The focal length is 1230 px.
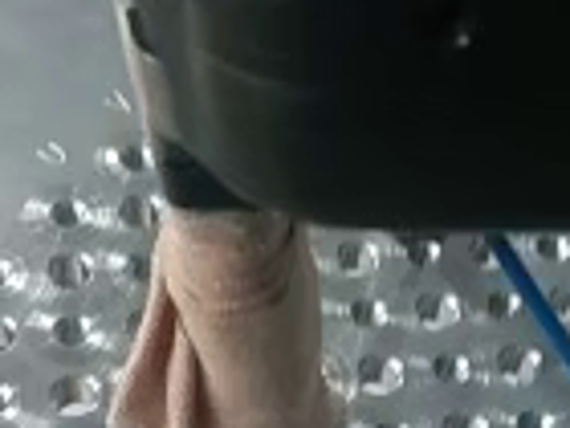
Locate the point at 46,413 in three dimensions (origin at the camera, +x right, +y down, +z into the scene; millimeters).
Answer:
(-43, 36, 226)

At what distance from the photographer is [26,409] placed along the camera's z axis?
226mm

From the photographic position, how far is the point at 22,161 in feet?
0.866

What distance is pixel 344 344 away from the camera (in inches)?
9.47

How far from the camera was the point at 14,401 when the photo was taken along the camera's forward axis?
22.8cm

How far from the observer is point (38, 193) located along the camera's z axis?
0.849 ft

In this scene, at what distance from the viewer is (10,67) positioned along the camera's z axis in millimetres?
281

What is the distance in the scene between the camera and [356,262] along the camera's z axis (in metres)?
0.255

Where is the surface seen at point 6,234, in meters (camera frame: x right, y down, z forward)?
(-0.054, 0.004, 0.252)

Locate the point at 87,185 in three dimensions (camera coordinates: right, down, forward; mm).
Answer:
(-40, -5, 261)

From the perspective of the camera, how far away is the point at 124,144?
26.9 centimetres

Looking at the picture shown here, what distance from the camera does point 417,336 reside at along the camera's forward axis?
0.797 ft
